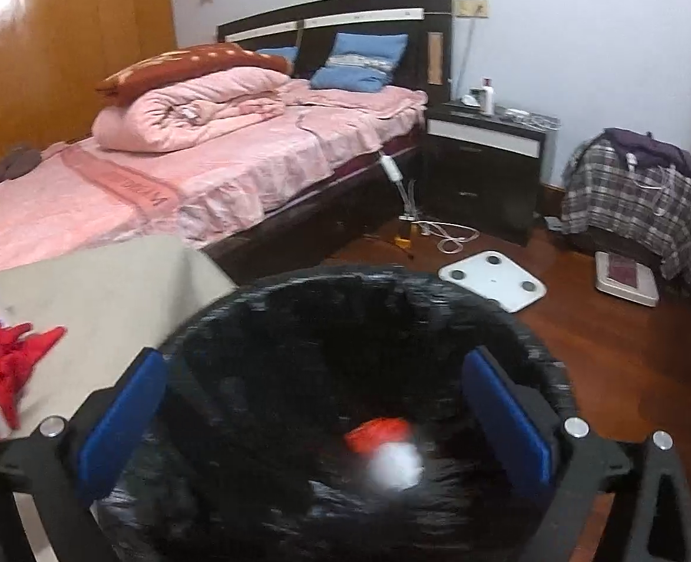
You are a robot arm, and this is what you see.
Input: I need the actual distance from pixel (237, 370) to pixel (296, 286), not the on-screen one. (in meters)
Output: 0.095 metres
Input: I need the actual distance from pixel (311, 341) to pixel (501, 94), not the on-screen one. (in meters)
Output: 1.533 metres
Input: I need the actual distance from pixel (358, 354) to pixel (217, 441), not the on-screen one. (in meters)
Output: 0.162 metres
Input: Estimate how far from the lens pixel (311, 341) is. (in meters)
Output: 0.350 metres
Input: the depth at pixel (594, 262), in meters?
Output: 1.186 metres
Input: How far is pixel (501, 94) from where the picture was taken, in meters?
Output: 1.358 metres
